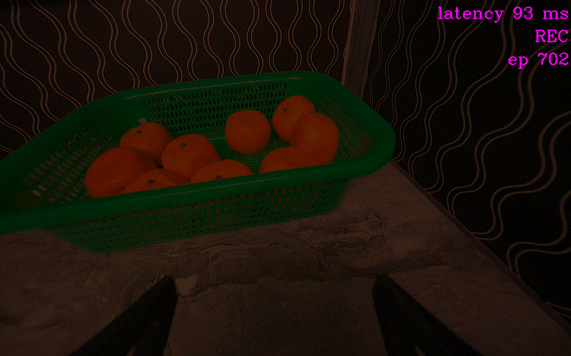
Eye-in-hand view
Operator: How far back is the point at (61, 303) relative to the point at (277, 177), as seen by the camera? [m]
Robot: 0.033
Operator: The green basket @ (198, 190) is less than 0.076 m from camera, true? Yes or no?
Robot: no
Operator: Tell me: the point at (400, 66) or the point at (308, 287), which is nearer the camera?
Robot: point at (308, 287)
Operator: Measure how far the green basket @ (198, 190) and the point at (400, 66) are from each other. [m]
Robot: 0.383
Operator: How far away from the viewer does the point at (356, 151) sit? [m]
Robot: 0.231
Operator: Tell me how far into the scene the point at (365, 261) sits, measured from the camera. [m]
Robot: 0.204
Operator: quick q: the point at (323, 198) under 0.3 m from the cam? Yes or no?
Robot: yes
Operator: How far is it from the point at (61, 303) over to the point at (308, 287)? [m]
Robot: 0.234
